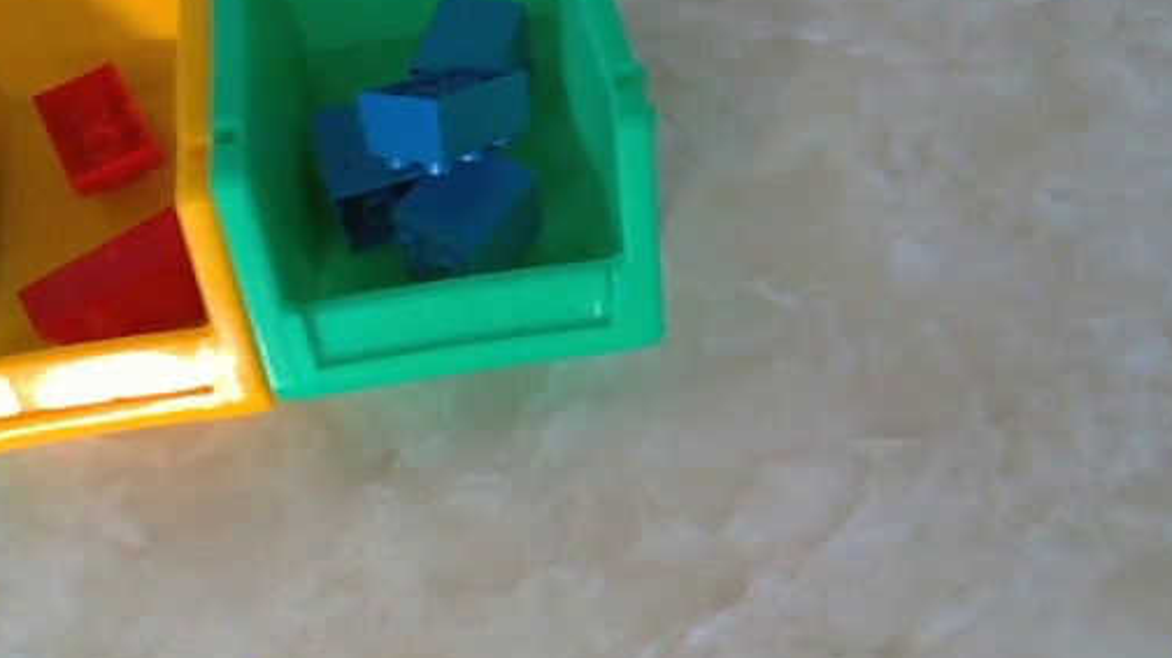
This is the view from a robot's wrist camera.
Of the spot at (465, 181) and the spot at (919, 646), the spot at (465, 181) is higher.
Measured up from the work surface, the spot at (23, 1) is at 4.9cm.
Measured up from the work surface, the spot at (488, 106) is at 5.3cm.
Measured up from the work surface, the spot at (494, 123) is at 4.7cm.
